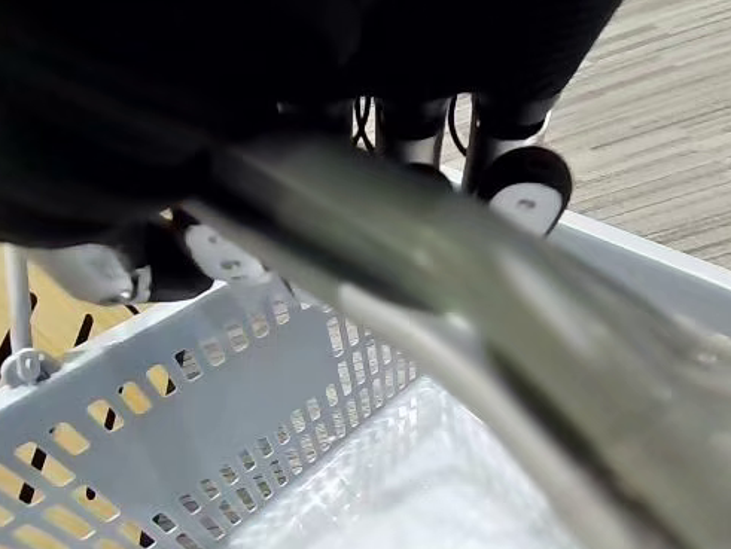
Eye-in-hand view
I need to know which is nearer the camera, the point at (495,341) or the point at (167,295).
point at (495,341)
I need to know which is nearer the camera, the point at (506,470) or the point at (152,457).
point at (152,457)
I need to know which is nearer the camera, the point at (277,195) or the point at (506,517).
point at (277,195)
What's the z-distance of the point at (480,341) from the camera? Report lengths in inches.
2.5
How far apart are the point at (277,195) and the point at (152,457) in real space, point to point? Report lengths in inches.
7.4
